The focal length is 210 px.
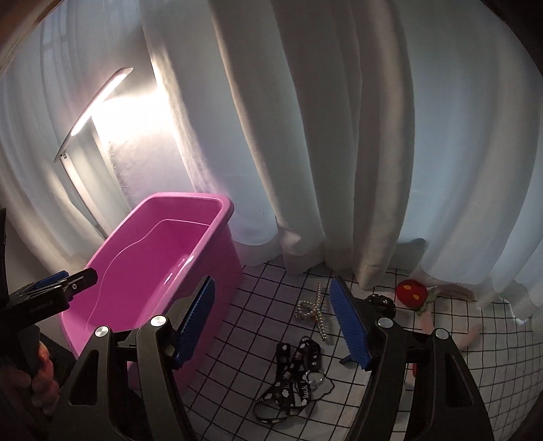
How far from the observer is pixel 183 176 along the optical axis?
0.437m

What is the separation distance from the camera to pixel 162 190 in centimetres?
43.0

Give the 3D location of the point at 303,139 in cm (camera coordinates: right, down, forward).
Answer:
(3.9, -11.4, 24.3)

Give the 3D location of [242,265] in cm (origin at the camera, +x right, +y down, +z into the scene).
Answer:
(-6.9, 7.7, 46.1)

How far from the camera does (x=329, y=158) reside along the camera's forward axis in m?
0.242

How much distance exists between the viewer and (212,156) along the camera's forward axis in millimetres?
281

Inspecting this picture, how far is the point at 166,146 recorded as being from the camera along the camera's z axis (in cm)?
38.5

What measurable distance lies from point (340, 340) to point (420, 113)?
14.10 inches

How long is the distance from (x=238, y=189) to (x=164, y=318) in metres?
0.272

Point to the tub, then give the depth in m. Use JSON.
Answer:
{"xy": [152, 268], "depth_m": 0.431}

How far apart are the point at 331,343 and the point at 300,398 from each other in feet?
0.357

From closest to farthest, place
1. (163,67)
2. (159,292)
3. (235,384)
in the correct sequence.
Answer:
1. (163,67)
2. (235,384)
3. (159,292)

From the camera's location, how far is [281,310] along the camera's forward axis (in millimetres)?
371

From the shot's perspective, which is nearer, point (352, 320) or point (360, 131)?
point (352, 320)

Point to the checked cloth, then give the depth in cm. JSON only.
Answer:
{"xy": [258, 298], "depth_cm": 39.7}

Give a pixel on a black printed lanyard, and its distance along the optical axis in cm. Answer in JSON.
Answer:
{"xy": [295, 376], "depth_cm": 27.5}

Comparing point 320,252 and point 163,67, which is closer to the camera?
point 163,67

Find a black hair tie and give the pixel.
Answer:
(381, 302)

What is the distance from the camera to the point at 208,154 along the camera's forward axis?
278 millimetres

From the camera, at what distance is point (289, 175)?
0.870 feet

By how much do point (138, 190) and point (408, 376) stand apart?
2.118 feet
